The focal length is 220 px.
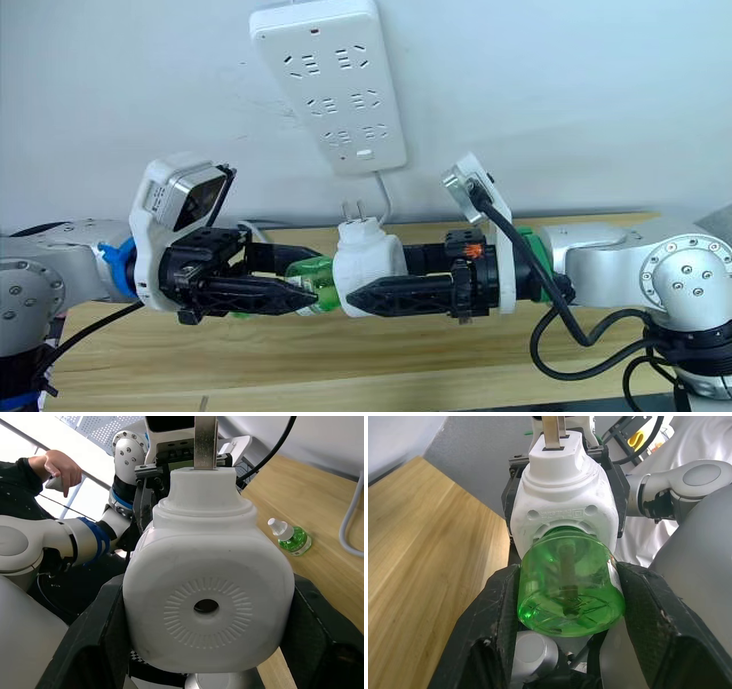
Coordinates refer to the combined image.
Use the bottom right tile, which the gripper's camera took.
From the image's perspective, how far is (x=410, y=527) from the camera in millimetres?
380

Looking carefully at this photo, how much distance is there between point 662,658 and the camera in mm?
62

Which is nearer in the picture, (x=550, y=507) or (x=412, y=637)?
(x=550, y=507)

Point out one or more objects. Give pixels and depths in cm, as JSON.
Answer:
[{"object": "green bottle", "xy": [569, 589], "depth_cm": 7.8}]

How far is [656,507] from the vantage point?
0.31 m

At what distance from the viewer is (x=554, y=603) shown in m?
0.08

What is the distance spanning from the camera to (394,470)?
475 millimetres

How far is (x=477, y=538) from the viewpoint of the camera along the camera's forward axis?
490 millimetres

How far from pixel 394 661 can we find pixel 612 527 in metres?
0.29

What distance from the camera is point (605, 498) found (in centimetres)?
9.6

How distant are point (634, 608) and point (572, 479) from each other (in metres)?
0.06

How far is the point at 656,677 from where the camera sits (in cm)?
6.6

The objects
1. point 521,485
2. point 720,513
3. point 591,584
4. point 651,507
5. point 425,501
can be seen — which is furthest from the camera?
point 425,501

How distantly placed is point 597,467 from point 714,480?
23.0cm

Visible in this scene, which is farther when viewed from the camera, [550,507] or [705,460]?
[705,460]

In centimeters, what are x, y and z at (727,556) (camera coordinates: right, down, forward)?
(16.8, 0.3, 20.7)

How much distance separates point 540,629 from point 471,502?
1.771ft

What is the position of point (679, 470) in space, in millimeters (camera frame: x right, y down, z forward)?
(167, -105, 280)
